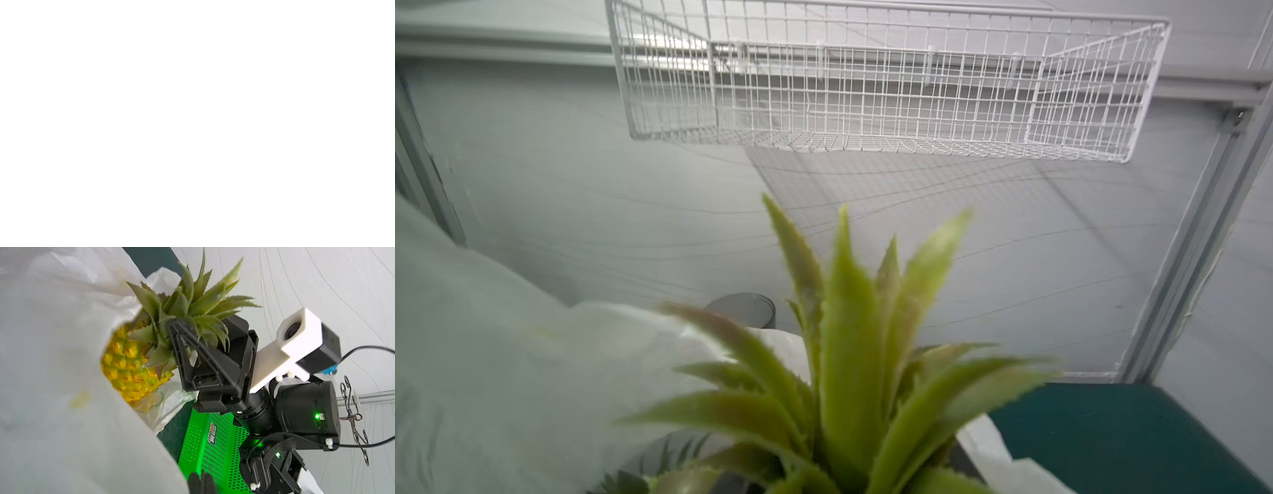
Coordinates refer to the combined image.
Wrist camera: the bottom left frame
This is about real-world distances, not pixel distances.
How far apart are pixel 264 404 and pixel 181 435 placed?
312 millimetres

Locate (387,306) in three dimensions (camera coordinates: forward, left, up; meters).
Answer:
(0.600, -0.555, 0.176)

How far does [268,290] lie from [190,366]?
567 millimetres

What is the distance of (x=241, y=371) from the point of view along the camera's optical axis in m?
0.20

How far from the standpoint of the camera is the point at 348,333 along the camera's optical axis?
27.45 inches

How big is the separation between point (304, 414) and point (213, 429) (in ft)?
1.27

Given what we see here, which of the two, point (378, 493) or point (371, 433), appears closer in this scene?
point (378, 493)

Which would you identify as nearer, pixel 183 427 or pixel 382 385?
pixel 183 427

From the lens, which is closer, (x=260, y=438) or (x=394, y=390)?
(x=260, y=438)

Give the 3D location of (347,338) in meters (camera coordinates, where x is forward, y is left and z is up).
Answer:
(0.714, -0.521, 0.102)

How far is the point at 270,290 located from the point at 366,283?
25.6 cm

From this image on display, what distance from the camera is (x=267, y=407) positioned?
0.823 feet

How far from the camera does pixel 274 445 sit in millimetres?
260

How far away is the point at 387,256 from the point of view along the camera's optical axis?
0.52 m

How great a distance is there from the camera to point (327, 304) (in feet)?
2.11

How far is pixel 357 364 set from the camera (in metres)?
0.78

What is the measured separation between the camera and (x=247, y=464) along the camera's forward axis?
267mm
